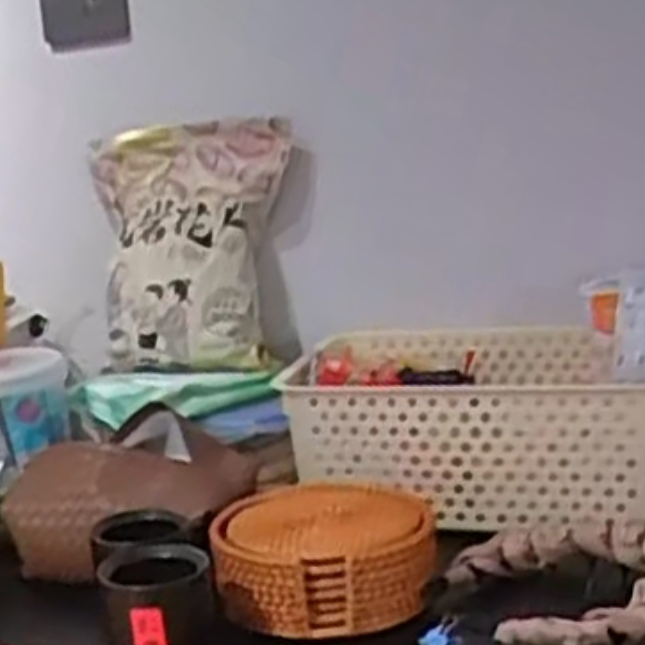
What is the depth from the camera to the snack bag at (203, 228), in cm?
108.8
